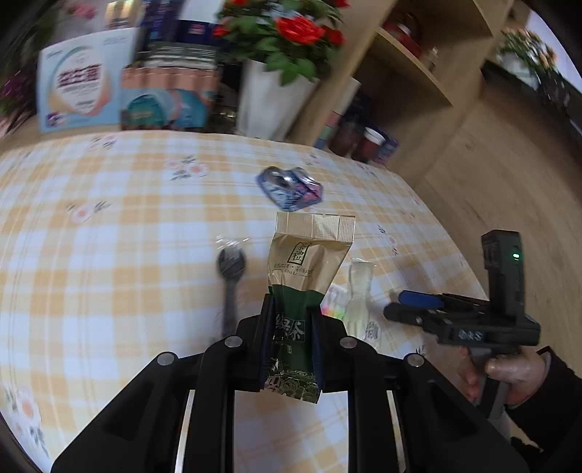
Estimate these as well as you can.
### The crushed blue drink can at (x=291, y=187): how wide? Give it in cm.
Something like 8.6 centimetres.

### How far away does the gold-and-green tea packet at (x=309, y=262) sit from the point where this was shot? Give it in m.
I'd estimate 0.116 metres.

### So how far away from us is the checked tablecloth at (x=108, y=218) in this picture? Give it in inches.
Approximately 7.5 inches.

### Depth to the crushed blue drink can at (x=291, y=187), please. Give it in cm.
It's about 30.8 centimetres away.

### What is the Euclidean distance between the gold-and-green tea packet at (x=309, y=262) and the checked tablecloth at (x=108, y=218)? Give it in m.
Roughly 0.229 metres.

